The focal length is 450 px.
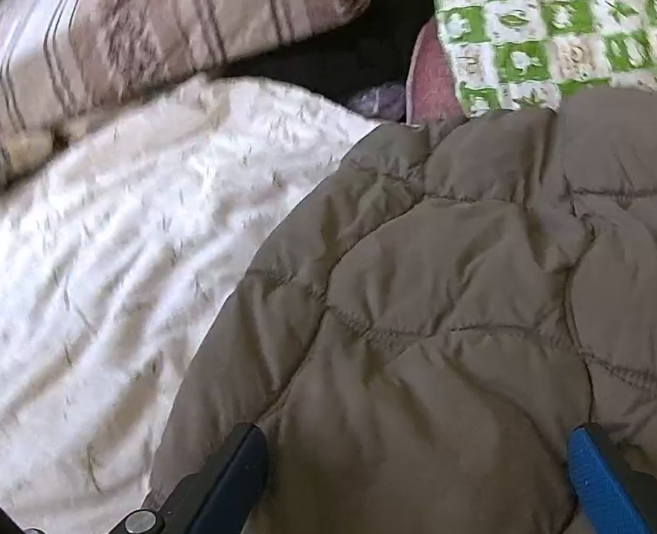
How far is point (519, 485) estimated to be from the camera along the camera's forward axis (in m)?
0.089

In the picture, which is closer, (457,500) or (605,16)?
(457,500)

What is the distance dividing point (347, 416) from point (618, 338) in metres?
0.082

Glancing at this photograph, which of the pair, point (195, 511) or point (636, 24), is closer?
point (195, 511)

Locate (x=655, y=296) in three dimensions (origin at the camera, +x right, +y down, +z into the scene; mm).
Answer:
(99, 7, 109)

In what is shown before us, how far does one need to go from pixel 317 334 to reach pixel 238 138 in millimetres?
354

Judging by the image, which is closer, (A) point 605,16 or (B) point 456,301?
(B) point 456,301

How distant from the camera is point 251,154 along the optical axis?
42.2cm

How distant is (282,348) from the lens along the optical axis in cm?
14.5

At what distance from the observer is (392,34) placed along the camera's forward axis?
0.484 m

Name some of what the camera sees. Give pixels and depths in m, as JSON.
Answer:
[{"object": "white floral bedsheet", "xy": [59, 288], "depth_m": 0.313}, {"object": "striped pink bolster", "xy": [147, 19], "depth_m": 0.409}, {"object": "grey-brown quilted jacket", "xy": [532, 346], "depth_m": 0.117}]

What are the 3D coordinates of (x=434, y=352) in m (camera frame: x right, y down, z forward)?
(0.031, 0.025, 0.127)

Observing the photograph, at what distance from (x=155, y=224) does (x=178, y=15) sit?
9.38 inches

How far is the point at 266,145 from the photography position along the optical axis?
0.431m

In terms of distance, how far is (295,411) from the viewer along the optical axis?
0.124 meters

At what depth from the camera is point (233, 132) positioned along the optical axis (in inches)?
18.17

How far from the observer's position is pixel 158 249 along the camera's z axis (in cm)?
33.5

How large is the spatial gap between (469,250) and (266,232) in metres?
0.213
